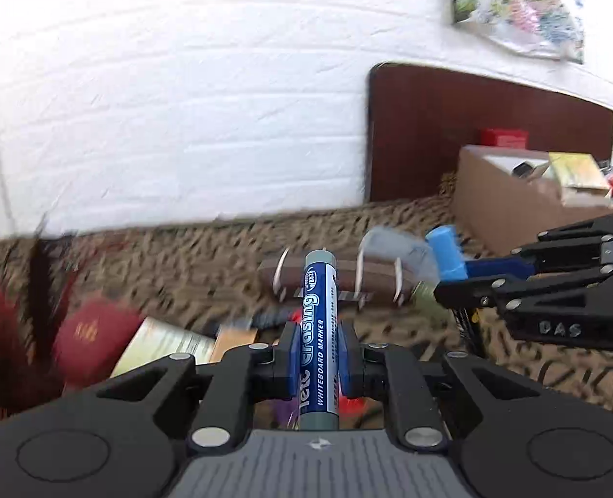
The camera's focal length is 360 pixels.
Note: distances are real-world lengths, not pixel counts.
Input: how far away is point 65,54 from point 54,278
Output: Approx. 0.341 meters.
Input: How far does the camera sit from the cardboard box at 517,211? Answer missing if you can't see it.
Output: Approx. 0.363 meters.
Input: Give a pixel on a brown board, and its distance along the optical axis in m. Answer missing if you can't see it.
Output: 464,135, 0.637 meters
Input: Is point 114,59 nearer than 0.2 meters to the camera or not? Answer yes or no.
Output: No.
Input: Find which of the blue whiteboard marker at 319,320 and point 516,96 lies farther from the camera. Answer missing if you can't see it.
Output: Point 516,96.
